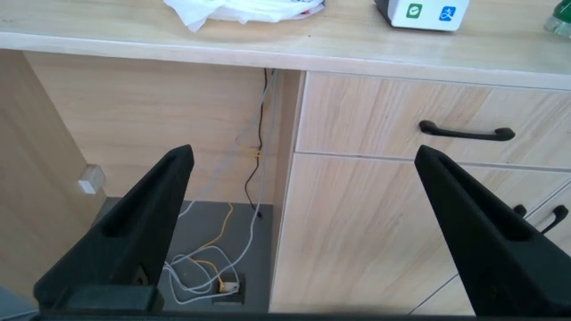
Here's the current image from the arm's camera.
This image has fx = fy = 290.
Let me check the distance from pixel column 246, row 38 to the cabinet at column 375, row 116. 18.4 centimeters
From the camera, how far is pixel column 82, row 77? 87.0 centimeters
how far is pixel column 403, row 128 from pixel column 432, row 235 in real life 33.6 centimeters
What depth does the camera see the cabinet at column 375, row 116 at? 37.9 centimeters
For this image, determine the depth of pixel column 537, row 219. 59.1 centimeters
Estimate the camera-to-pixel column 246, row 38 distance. 33.1 centimeters
